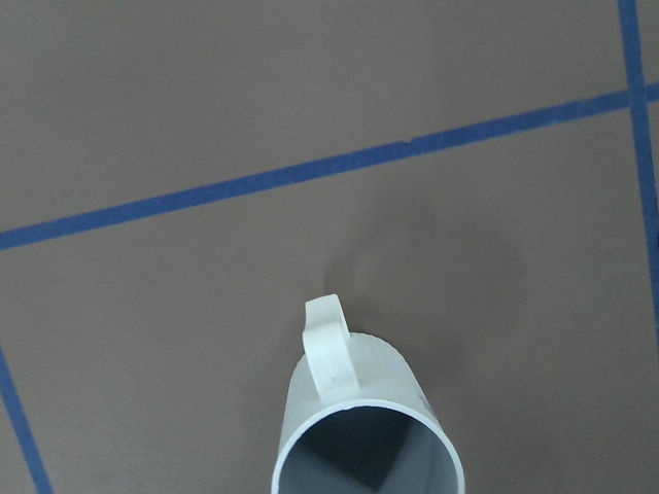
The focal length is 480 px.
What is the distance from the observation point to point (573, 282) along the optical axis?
289 mm

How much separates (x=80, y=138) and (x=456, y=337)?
24.8cm

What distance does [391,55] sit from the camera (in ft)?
0.872

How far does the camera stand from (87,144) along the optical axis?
270 mm

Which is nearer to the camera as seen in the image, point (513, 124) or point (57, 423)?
point (513, 124)

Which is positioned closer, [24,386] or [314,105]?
[314,105]

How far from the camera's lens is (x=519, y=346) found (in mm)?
295

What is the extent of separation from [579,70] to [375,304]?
176 mm

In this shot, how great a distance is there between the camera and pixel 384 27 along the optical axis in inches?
10.36

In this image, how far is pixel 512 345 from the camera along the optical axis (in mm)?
295

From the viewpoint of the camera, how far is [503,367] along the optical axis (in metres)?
0.297

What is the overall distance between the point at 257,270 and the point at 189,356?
0.068 metres

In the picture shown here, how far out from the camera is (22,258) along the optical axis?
279 mm

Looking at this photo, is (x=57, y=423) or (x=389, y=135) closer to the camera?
(x=389, y=135)

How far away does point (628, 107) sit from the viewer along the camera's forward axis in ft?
0.896

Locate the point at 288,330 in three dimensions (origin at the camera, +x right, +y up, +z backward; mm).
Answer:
(-25, -49, -290)

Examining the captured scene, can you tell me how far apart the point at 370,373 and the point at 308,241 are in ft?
0.308

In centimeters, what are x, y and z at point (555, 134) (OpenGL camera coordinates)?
(12.9, 6.6, -27.5)

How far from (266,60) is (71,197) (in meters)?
0.136

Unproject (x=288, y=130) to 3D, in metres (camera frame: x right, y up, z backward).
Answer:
(-0.023, 0.068, -0.271)

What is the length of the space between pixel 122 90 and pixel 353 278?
169 millimetres
